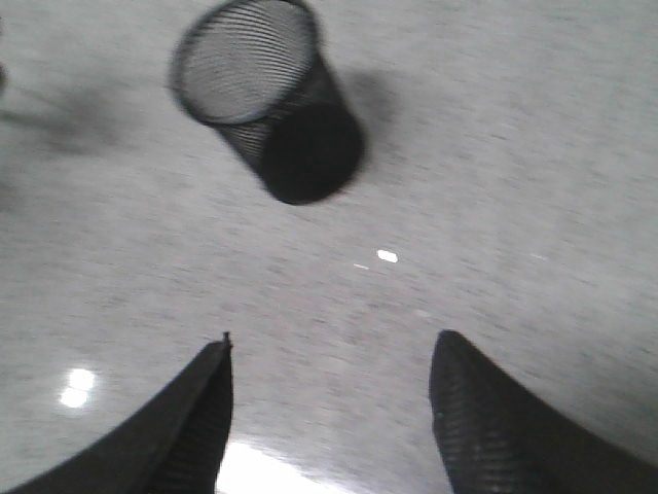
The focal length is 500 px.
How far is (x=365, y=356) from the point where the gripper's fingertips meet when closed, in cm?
17.0

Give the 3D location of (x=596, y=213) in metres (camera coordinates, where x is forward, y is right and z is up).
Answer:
(0.275, 0.143, 0.012)

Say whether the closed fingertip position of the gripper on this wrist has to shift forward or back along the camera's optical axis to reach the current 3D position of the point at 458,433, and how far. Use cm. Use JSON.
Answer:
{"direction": "back", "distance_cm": 2.1}

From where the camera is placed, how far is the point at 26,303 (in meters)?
0.377

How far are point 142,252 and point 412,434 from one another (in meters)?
0.225

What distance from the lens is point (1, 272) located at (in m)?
0.398

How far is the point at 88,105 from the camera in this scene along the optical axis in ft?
1.474

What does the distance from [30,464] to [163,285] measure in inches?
5.39

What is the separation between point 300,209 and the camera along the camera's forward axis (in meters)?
0.336

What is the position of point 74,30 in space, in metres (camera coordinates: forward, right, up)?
(0.504, -0.257, 0.204)

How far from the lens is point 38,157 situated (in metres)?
0.440

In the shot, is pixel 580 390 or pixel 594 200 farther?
pixel 594 200

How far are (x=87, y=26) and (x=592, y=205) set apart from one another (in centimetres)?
48.2

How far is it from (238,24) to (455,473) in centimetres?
27.5

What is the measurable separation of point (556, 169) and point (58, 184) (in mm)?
378

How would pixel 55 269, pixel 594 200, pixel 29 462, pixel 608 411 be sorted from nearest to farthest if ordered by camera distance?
1. pixel 608 411
2. pixel 594 200
3. pixel 29 462
4. pixel 55 269

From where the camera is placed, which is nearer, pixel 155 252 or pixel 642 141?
pixel 642 141

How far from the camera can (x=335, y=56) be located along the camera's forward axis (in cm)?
38.4

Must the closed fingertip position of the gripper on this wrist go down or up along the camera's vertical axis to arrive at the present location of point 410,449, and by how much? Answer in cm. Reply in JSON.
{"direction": "down", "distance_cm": 7.5}

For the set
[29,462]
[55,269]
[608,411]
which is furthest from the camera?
[55,269]

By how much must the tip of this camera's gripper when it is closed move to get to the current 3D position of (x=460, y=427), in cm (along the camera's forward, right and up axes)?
(-2.3, 2.3, -0.4)

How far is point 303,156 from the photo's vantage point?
296mm

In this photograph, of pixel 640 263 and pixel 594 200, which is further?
pixel 594 200

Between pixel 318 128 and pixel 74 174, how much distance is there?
24.5 centimetres

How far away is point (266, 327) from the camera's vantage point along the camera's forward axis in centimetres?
30.8

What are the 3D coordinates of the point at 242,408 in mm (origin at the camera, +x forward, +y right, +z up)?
(293, -53, -99)

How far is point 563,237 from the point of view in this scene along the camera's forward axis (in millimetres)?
275
